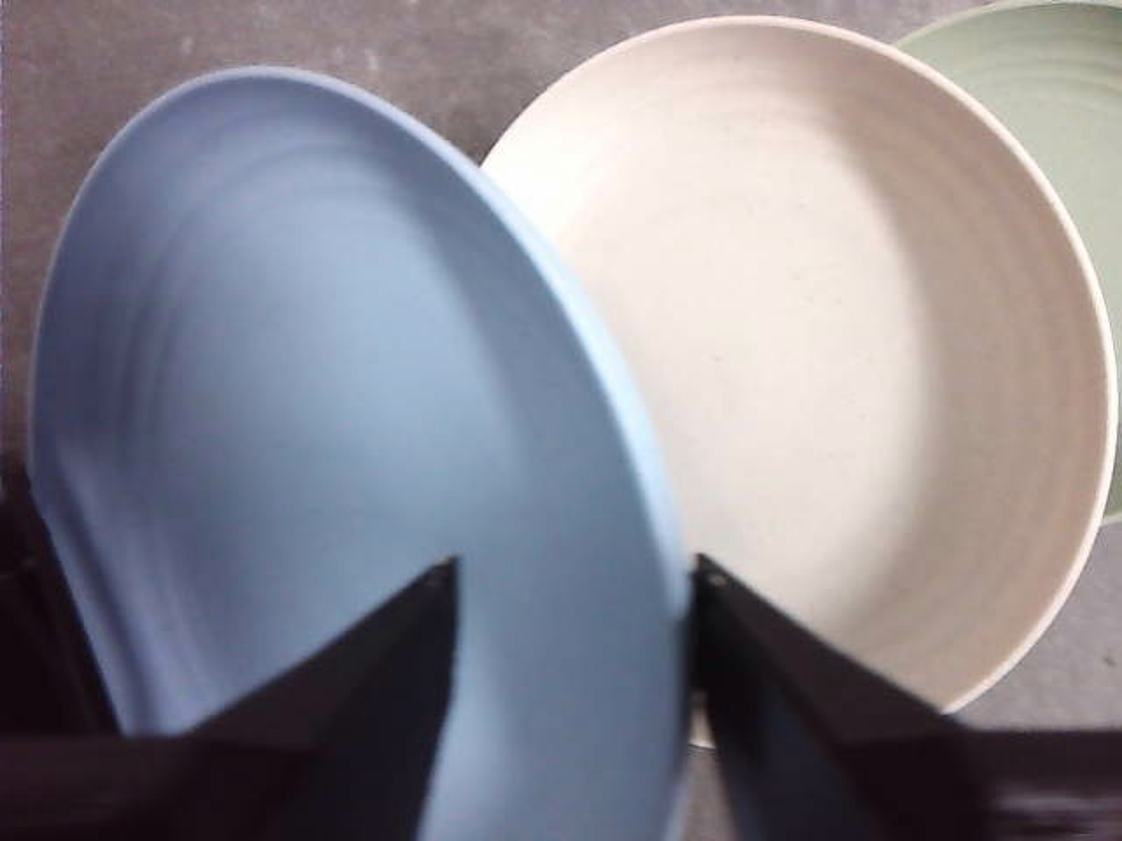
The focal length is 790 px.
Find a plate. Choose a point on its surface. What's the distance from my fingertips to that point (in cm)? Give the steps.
Where the fingertips would meet: at (573, 582), depth ~ 13.3 cm
Plate: at (838, 279), depth ~ 22.1 cm
Ahead = object depth - fingertip depth = 22.1 - 13.3 = 8.8 cm
Right of the fingertips ~ 7.3 cm
Down from the fingertips ~ -6.6 cm
Total distance = sqrt(ahead**2 + right**2 + down**2) = sqrt(8.8**2 + 7.3**2 + (-6.6)**2) = 13.2 cm
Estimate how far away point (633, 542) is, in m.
0.134
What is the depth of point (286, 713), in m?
0.083
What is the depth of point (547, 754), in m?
0.148
